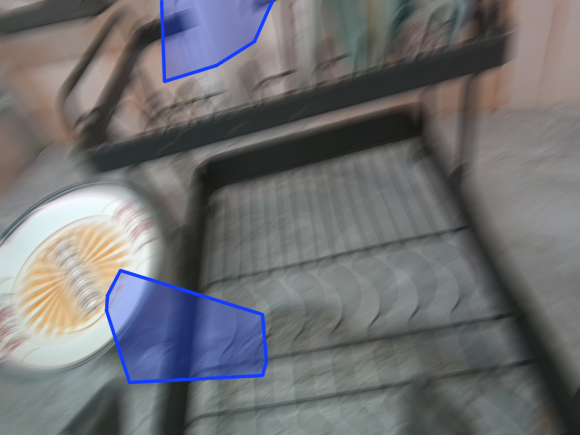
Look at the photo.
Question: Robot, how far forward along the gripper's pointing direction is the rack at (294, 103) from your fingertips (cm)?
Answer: about 15.9 cm

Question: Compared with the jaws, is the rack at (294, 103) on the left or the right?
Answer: right

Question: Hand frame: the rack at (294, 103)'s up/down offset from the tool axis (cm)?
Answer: up: 2.1 cm

